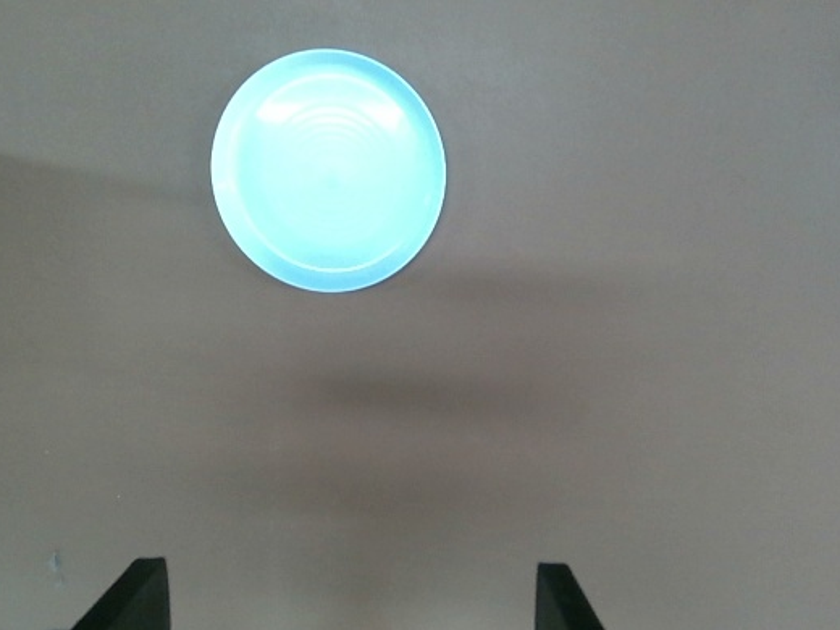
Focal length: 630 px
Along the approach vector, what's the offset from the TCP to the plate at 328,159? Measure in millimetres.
~359 mm

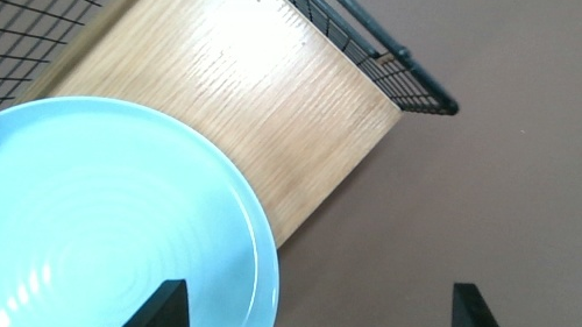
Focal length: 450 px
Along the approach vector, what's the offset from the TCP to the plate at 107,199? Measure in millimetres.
~74 mm

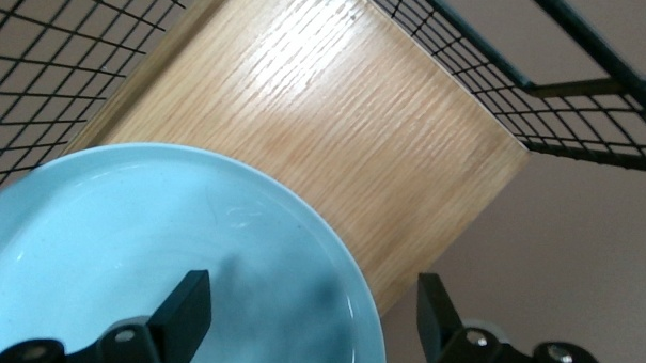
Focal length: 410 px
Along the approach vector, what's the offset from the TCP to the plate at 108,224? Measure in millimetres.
~14 mm

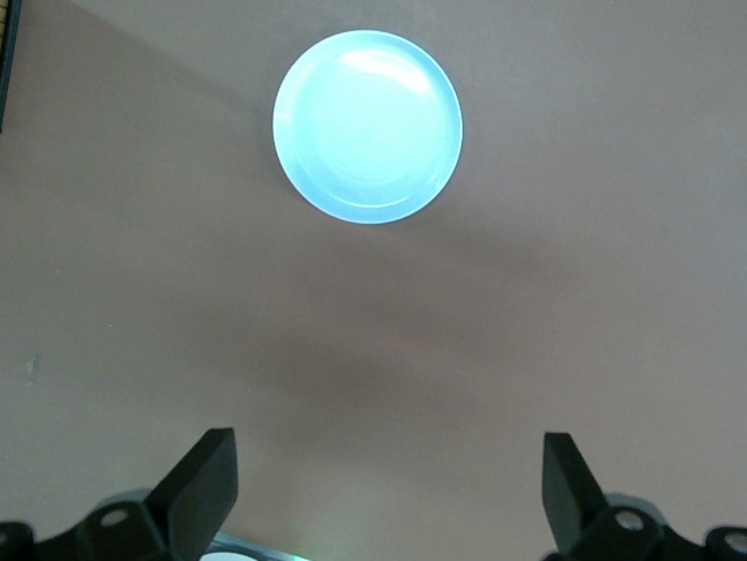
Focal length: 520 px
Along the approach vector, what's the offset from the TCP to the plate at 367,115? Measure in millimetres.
~377 mm

